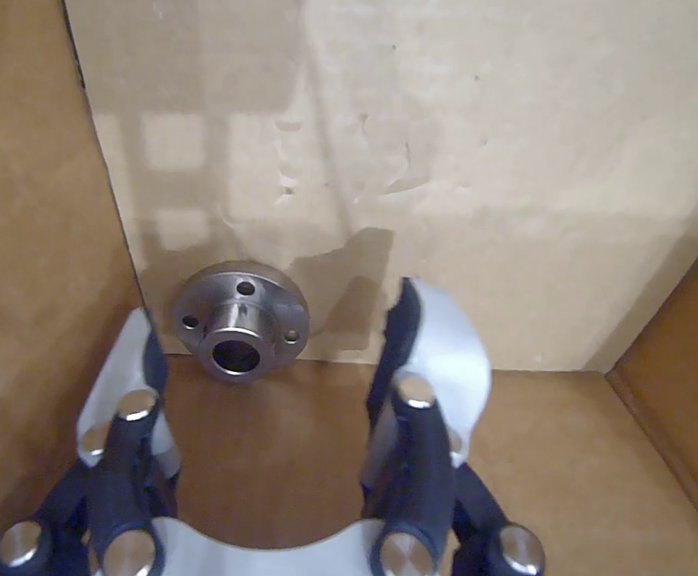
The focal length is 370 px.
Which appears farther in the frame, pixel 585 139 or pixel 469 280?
pixel 469 280

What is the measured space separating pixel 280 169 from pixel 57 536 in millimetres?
116

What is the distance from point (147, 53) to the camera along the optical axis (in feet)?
0.32

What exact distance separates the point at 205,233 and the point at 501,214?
0.11 m

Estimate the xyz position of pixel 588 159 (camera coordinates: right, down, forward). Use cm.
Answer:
(7.9, -4.3, 13.3)

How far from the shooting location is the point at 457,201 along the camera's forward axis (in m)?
0.14

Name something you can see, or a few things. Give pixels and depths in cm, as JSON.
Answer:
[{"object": "round metal flange", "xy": [241, 330], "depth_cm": 13.8}]

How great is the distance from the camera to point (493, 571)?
0.07 meters

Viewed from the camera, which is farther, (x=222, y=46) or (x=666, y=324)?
(x=666, y=324)

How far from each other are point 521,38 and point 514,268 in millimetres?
80

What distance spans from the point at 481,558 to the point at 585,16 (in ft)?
0.45

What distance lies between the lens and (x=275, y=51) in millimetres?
101

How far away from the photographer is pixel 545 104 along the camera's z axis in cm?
12.0

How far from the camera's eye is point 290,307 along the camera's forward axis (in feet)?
0.49

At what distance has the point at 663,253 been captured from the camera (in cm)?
16.0

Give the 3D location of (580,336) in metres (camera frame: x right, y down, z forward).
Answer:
(0.107, 0.023, 0.185)

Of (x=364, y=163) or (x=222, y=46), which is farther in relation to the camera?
(x=364, y=163)

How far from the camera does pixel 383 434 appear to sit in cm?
8.7
